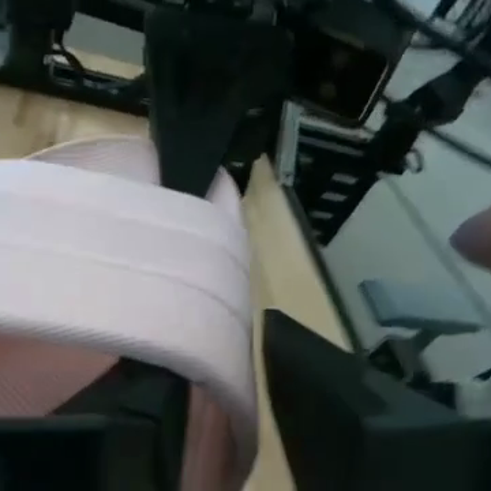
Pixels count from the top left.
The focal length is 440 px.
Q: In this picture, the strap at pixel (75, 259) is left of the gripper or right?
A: Left
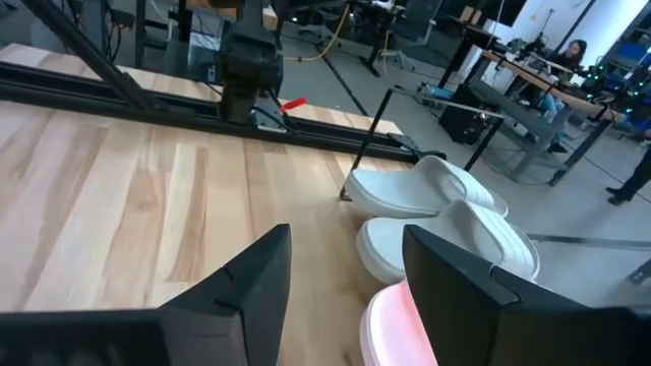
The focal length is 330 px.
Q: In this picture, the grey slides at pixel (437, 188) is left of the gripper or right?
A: Right
